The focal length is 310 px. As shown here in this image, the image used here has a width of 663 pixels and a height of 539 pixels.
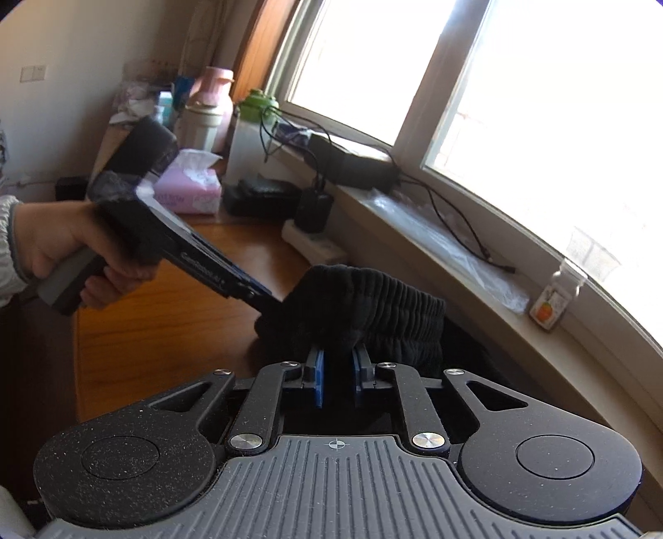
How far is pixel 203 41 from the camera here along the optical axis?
861 millimetres

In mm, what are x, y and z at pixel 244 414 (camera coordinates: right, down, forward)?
(-22, 30, 63)

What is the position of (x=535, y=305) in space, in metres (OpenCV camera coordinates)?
(0.234, 0.030, 0.318)

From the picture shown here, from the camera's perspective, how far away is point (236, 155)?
566mm

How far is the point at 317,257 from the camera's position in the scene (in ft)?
1.48

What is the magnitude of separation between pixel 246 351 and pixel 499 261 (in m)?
0.35

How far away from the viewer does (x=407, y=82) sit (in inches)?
21.01

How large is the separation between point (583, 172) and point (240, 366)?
500mm

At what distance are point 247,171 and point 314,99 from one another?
35.5 cm

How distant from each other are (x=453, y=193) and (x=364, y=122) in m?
0.32

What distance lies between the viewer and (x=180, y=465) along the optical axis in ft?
0.15

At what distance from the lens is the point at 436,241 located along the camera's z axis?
381 mm

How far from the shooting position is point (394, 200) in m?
0.45

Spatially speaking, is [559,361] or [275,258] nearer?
[559,361]

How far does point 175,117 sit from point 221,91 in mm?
244

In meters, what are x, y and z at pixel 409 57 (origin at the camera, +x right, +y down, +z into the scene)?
(0.144, -0.474, 0.518)

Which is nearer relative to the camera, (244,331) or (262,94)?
(244,331)

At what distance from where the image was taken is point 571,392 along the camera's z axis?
233 millimetres

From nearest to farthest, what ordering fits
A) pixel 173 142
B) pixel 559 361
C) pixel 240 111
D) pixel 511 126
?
pixel 173 142 < pixel 559 361 < pixel 511 126 < pixel 240 111

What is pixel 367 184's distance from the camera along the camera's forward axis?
0.50 meters

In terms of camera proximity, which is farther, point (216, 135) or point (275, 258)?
point (216, 135)

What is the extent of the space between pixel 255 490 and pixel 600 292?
1.474ft

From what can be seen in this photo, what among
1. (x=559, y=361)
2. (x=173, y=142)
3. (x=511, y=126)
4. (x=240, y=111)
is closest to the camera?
(x=173, y=142)
